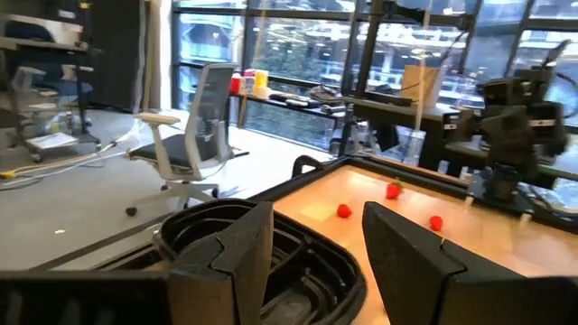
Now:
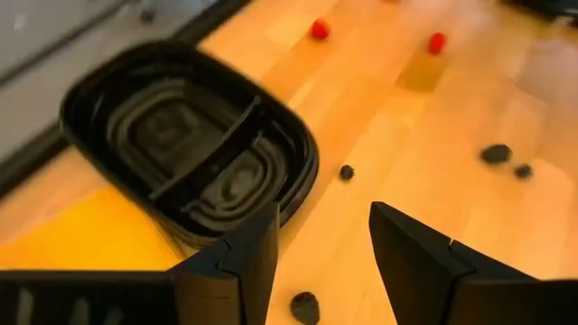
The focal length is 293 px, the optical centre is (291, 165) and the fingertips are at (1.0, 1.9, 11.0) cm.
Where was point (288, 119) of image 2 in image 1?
[336, 252]
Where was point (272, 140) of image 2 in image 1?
[318, 276]
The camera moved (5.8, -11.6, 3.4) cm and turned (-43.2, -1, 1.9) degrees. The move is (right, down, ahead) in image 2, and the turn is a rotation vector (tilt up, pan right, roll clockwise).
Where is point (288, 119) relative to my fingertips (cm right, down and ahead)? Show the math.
In image 1: (336, 252)
Lens distortion: small
With the camera's turn undone = (336, 252) rotated by (43.2, 1, -1.9) degrees = (344, 16)
Shift in y = 16 - 119 = -103 px
Pixels from centre = 16 - 165 = -149 px
Depth = (focal length * move down - pixels from centre * move ahead) / shift = (293 * (-11.6) - (-149) * 3.4) / (-103) = (-3398.8 - (-506.6)) / (-103) = -2892.2 / (-103) = 28.1 cm
Right of the camera = (x - centre x) * depth / focal length = (288 - 291) * 28.1 / 293 = -0.3 cm
Down from the camera = (y - centre y) * depth / focal length = (119 - 165) * 28.1 / 293 = -4.4 cm
From the fingertips = (right, down, depth) - fingertips = (-0.3, -4.4, 28.1) - (1.0, 1.9, 11.0) = (-1.3, -6.3, 17.1) cm
Between the fingers? no
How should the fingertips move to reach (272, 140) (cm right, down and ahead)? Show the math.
In image 1: (318, 276)
Lens distortion: small
With the camera's turn undone = (318, 276) rotated by (43.2, 1, -1.9) degrees = (324, 43)
Shift in y = 43 - 140 = -97 px
Pixels from centre = 43 - 165 = -122 px
Depth = (focal length * move down - pixels from centre * move ahead) / shift = (293 * (-11.6) - (-122) * 3.4) / (-97) = (-3398.8 - (-414.8)) / (-97) = -2984 / (-97) = 30.8 cm
Right of the camera = (x - centre x) * depth / focal length = (272 - 291) * 30.8 / 293 = -2.0 cm
Down from the camera = (y - centre y) * depth / focal length = (140 - 165) * 30.8 / 293 = -2.6 cm
From the fingertips = (right, down, depth) - fingertips = (-2.0, -2.6, 30.8) - (1.0, 1.9, 11.0) = (-3.0, -4.5, 19.8) cm
Between the fingers? no
